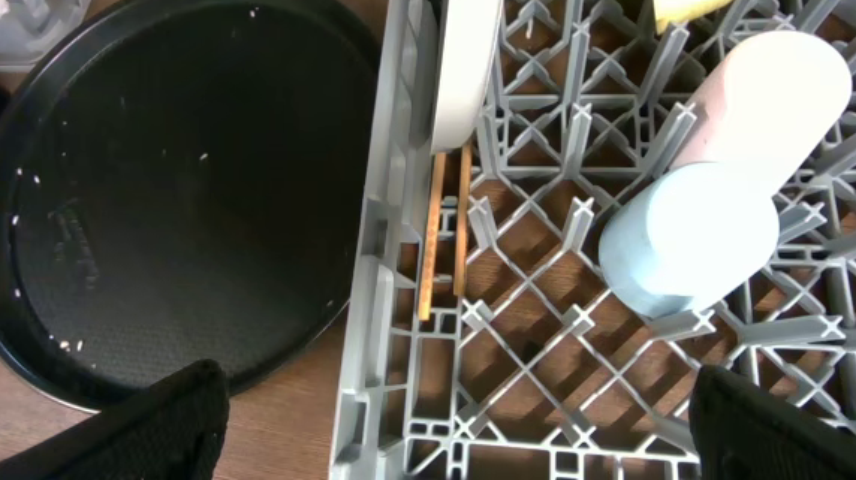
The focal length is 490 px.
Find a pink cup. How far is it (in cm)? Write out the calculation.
Location: (775, 84)
Endpoints: (713, 72), (810, 151)
Size in pixels = √((810 − 713)² + (151 − 72)²) = 125 px
True size ≈ 5.9 cm
Depth = focal length × true size ÷ size in pixels = 490 × 5.9 ÷ 125 = 23.1 cm
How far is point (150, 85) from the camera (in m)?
0.421
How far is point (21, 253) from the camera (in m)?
0.386
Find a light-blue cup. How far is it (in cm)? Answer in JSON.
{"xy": [689, 242], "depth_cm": 21.6}
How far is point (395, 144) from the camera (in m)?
0.280
